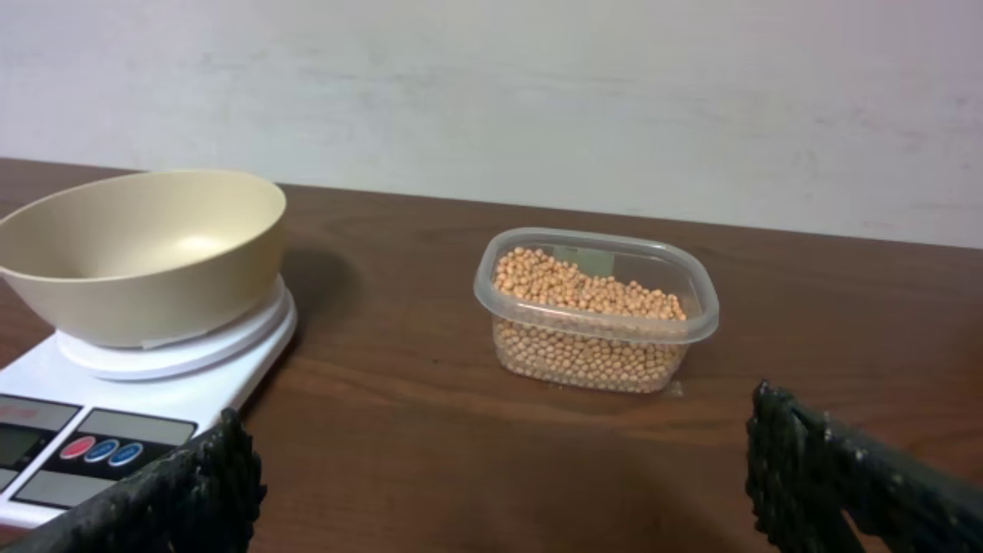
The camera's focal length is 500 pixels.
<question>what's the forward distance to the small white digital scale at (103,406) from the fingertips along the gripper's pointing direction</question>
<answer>approx. 16 cm</answer>
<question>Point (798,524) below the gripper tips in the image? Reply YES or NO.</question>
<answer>YES</answer>
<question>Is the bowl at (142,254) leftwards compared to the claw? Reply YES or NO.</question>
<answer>YES</answer>
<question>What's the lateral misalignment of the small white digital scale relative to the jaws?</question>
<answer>22 cm to the left</answer>
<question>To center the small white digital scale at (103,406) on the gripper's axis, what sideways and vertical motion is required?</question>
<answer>22 cm to the left; 12 cm down</answer>
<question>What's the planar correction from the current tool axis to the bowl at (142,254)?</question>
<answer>27 cm to the left; 7 cm down</answer>
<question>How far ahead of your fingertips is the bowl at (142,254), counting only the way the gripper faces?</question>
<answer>approx. 28 cm</answer>
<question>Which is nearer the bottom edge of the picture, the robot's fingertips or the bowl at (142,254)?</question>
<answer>the robot's fingertips</answer>
